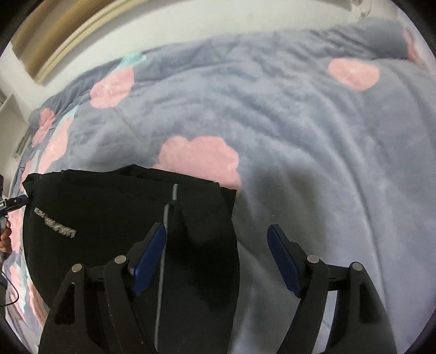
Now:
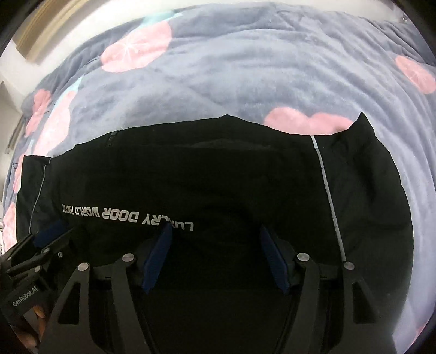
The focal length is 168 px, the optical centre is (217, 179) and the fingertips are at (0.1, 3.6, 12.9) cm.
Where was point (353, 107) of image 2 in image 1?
[233, 126]
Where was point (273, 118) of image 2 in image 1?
[167, 145]
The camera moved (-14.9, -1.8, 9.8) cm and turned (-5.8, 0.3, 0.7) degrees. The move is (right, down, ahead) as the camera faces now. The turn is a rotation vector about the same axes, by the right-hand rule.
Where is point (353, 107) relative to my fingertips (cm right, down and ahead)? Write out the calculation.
Same point in image 1: (233, 126)
Lens distortion: too large to triangulate
Depth ≈ 14.4 cm
Right of the camera ≈ 17.0 cm
Down from the camera ≈ -9.1 cm
From the fingertips = (right, down, depth) - fingertips = (17.0, -9.1, 14.4) - (0.1, 3.6, 12.9) = (16.9, -12.7, 1.5) cm
Between the fingers? no
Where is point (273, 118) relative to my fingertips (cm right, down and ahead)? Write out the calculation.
Same point in image 1: (167, 145)
Lens distortion: too large to triangulate
Depth ≈ 16.3 cm
Right of the camera ≈ 5.9 cm
Down from the camera ≈ -6.5 cm
From the fingertips = (right, down, depth) - fingertips = (5.9, -6.5, 16.3) - (0.1, 3.6, 12.9) = (5.8, -10.1, 3.4) cm
Between the fingers? no
